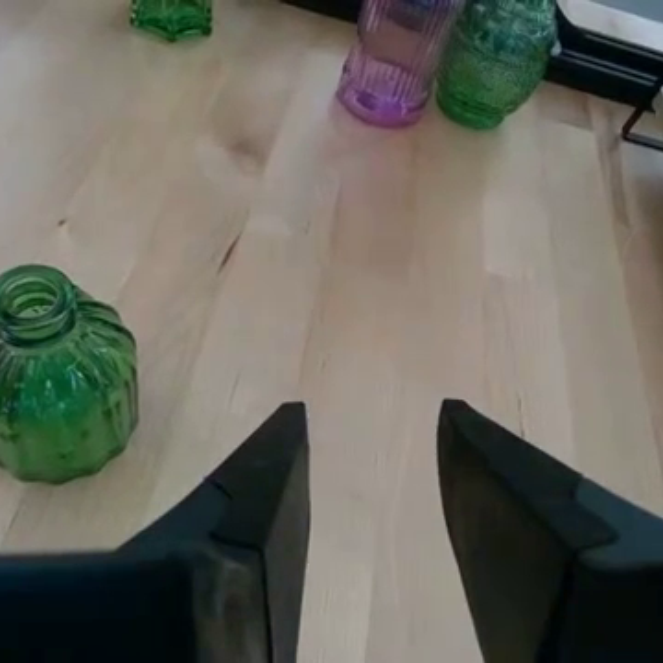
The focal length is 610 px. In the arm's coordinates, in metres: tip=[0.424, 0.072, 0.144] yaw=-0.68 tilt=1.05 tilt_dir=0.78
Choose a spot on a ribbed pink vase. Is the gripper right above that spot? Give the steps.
Ribbed pink vase: at (389, 70)
Where the gripper would land: (267, 628)
Gap right in the picture ≈ 0.057 m
Gap up in the picture ≈ 0.328 m
Picture right, in the arm's axes = (cos(yaw), sin(yaw)) = (cos(-0.68), sin(-0.68)) = (0.778, -0.629)
Picture up, in the arm's axes = (-sin(yaw), cos(yaw)) = (0.629, 0.778)
Move = gap right × picture right + gap up × picture up = 0.057 × (0.778, -0.629) + 0.328 × (0.629, 0.778) = (0.251, 0.219) m
Target = tip + move = (0.424, 0.072) + (0.251, 0.219) = (0.675, 0.291) m
Distance to move = √(0.251² + 0.219²) = 0.333 m
Lined up (within 0.02 m)? 0.333 ≥ 0.02, so no
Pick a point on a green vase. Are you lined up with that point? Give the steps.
Green vase: at (48, 350)
Where the gripper would land: (267, 628)
Gap right in the picture ≈ -0.085 m
Gap up in the picture ≈ 0.067 m
Picture right, in the arm's axes = (cos(yaw), sin(yaw)) = (cos(-0.68), sin(-0.68)) = (0.778, -0.629)
Picture up, in the arm's axes = (-sin(yaw), cos(yaw)) = (0.629, 0.778)
Move = gap right × picture right + gap up × picture up = -0.085 × (0.778, -0.629) + 0.067 × (0.629, 0.778) = (-0.024, 0.106) m
Target = tip + move = (0.424, 0.072) + (-0.024, 0.106) = (0.400, 0.178) m
Distance to move = √((-0.024)² + 0.106²) = 0.109 m
Lined up (within 0.02 m)? 0.109 ≥ 0.02, so no
